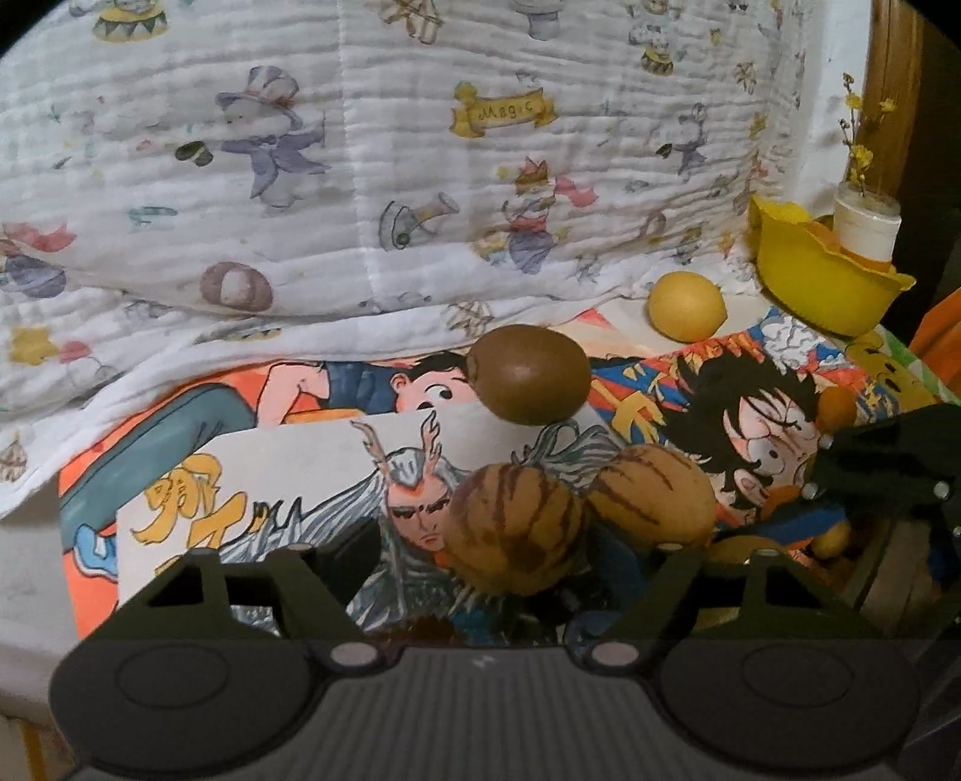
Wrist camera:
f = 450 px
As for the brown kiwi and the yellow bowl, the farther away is the yellow bowl.
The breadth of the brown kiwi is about 0.066 m.
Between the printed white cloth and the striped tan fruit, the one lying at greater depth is the printed white cloth.
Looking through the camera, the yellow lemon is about 0.299 m away.
